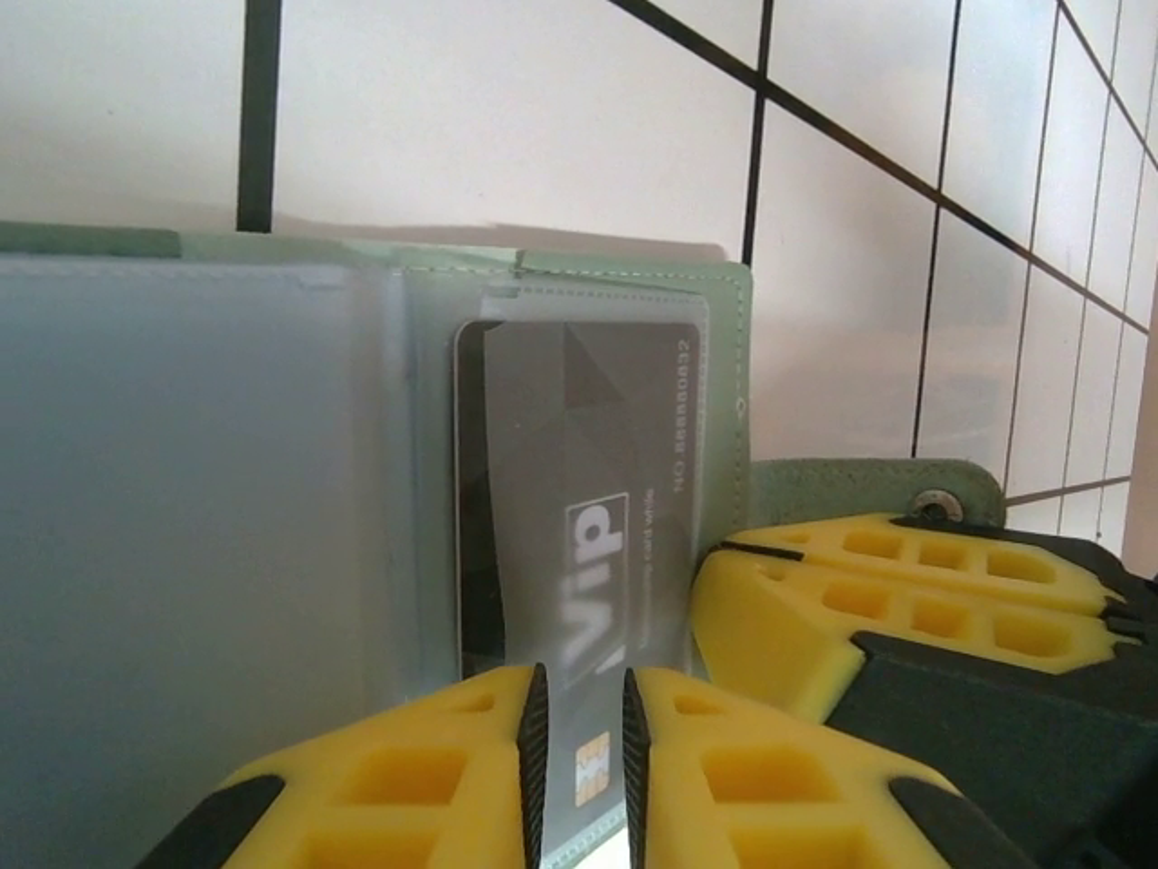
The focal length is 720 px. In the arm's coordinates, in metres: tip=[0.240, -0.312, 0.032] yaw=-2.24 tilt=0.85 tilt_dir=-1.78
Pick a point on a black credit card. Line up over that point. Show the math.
Black credit card: pixel (579, 455)
Where the gripper would land: (506, 662)
Offset right in the image ≈ 0.015 m
Offset up in the image ≈ 0.029 m
Image right, in the arm's axes = (cos(yaw), sin(yaw)) = (cos(-2.24), sin(-2.24)) = (-0.620, -0.784)
Image up, in the arm's axes = (-sin(yaw), cos(yaw)) = (0.784, -0.620)
Move = offset right · image right + offset up · image up = 0.015 · (-0.620, -0.784) + 0.029 · (0.784, -0.620) = (0.013, -0.030) m
New position = tip + move = (0.240, -0.312) + (0.013, -0.030) = (0.253, -0.342) m
Distance to move = √(0.013² + (-0.030)²) = 0.033 m
Lined up already (within 0.02 m)? 0.033 ≥ 0.02, so no
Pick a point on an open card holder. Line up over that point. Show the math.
Open card holder: pixel (728, 419)
Where the gripper would land: (506, 662)
Offset right in the image ≈ 0.057 m
Offset up in the image ≈ 0.032 m
Image right, in the arm's axes = (cos(yaw), sin(yaw)) = (cos(-2.24), sin(-2.24)) = (-0.620, -0.784)
Image up, in the arm's axes = (-sin(yaw), cos(yaw)) = (0.784, -0.620)
Move = offset right · image right + offset up · image up = 0.057 · (-0.620, -0.784) + 0.032 · (0.784, -0.620) = (-0.010, -0.065) m
New position = tip + move = (0.240, -0.312) + (-0.010, -0.065) = (0.230, -0.377) m
Distance to move = √((-0.010)² + (-0.065)²) = 0.066 m
Lined up already (within 0.02 m)? 0.066 ≥ 0.02, so no
